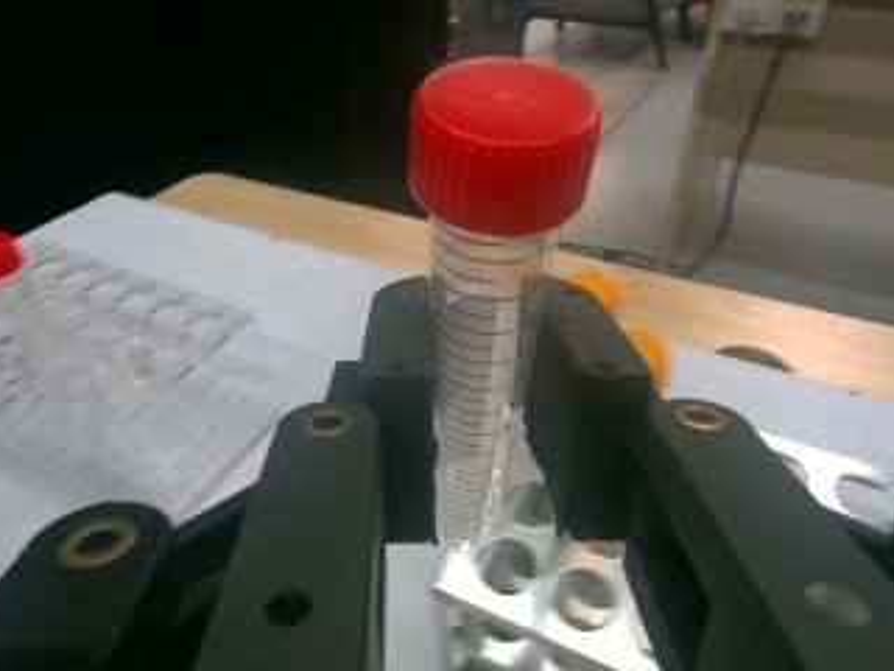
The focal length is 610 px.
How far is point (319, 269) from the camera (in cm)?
44.3
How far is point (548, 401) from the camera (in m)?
0.088
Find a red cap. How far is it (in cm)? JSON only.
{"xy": [504, 113], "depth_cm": 6.2}
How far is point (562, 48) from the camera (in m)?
3.388
